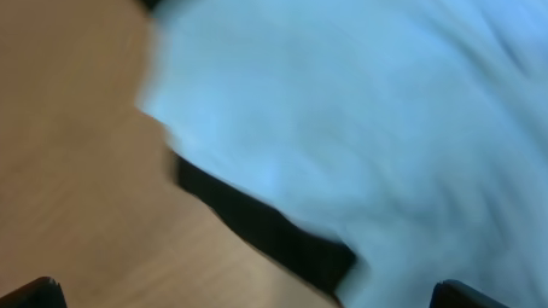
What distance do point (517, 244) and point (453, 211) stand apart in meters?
0.03

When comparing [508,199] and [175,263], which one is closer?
[508,199]

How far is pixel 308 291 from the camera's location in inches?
9.25

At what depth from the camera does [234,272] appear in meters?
0.24

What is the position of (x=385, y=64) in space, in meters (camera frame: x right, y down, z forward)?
(0.064, -0.052, 0.232)

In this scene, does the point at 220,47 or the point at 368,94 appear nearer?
the point at 368,94

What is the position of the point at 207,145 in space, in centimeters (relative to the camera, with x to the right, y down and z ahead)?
(-4.4, -0.5, 25.3)

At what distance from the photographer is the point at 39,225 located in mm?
276

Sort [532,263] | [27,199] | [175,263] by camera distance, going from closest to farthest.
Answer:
[532,263] → [175,263] → [27,199]

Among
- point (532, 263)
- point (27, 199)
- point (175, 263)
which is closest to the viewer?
point (532, 263)

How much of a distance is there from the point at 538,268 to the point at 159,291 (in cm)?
21.9

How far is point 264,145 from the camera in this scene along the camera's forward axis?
0.24 meters

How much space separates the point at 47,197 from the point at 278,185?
17.2 centimetres

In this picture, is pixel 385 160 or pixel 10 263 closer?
pixel 385 160

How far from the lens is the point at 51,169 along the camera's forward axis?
0.28 m

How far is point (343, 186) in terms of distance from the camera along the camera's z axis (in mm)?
234

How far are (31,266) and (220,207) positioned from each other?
15.5cm

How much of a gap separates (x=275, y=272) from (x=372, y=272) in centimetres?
5.6

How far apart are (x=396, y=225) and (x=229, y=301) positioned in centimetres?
11.2

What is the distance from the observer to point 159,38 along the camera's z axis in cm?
26.3

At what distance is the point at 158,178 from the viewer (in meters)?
0.26

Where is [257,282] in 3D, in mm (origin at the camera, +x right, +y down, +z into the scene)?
(-10, 79, 241)

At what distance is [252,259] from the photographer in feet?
0.80
